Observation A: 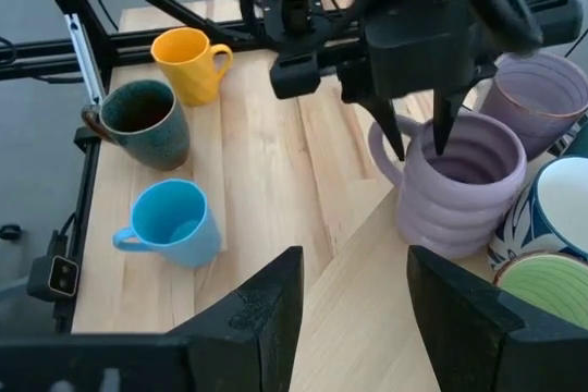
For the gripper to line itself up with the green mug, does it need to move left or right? right
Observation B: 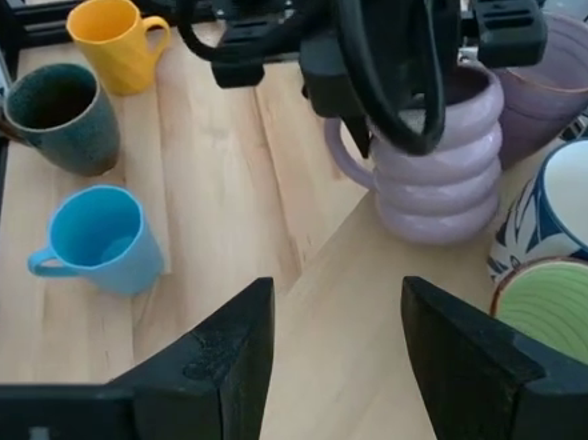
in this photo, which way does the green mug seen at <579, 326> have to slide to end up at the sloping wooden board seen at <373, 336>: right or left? left
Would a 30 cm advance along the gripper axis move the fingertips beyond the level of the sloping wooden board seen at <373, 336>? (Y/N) Y
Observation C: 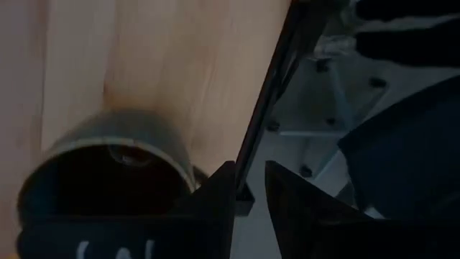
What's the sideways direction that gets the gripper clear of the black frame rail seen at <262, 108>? left
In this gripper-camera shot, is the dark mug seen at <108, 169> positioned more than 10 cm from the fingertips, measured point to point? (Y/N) Y
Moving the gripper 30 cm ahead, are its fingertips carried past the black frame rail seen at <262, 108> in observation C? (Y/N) Y
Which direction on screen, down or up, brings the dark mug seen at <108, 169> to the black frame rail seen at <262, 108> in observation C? up
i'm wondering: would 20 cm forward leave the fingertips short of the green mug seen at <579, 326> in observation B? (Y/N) N
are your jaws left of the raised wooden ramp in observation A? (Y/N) Y
